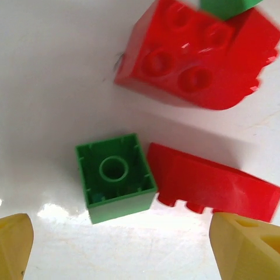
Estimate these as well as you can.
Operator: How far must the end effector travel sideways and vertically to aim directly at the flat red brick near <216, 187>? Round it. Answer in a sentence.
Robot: Before approaching the flat red brick near <216, 187>, the arm must first move 5 centimeters right and 1 centimeter up.
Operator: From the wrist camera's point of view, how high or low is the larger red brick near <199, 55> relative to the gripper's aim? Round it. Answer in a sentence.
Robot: According to the wrist camera, the larger red brick near <199, 55> sits relative to the claw's center line at 6 centimeters up.
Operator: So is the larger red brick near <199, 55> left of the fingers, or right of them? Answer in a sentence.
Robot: Relative to the gripper, the larger red brick near <199, 55> is on the right.
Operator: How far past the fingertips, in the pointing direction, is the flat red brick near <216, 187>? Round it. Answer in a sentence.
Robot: The forward offset of the flat red brick near <216, 187> from the gripper's fingertips along the gripper's axis is 2 centimeters.
